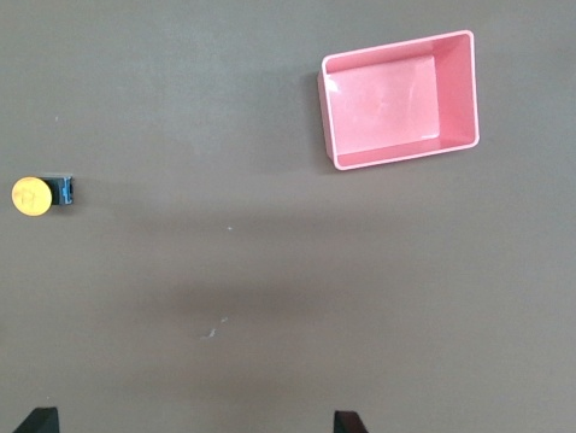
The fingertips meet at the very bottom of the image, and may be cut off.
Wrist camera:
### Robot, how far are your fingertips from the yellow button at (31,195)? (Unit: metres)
~0.374 meters

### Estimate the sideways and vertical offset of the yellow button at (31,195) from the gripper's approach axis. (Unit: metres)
0.186 meters left / 0.081 meters up

